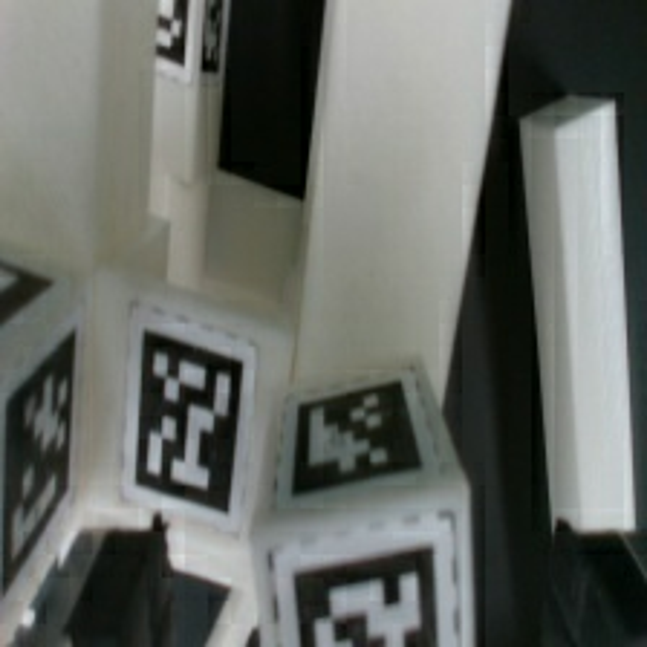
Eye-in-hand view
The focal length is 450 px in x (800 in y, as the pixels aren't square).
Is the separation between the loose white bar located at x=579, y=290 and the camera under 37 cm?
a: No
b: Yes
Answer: b: Yes
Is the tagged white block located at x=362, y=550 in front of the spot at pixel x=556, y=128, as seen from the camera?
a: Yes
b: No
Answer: a: Yes
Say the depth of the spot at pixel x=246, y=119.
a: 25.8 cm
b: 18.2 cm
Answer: b: 18.2 cm
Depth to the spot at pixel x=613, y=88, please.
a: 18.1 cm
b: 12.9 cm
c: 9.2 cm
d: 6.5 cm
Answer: a: 18.1 cm
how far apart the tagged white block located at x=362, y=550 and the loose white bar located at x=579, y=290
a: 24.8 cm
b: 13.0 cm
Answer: b: 13.0 cm
